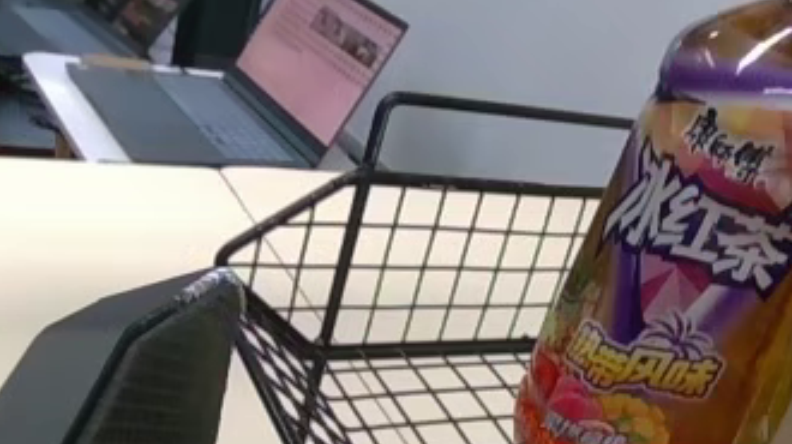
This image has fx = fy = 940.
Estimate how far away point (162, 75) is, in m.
1.303
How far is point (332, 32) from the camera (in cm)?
120.7
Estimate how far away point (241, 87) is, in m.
1.303
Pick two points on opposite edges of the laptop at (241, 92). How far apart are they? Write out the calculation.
Actual size ≈ 35.1 cm
Opposite edges: (124, 146), (399, 21)
Size in the image = √((399 - 124)² + (146 - 21)²) = 302 px
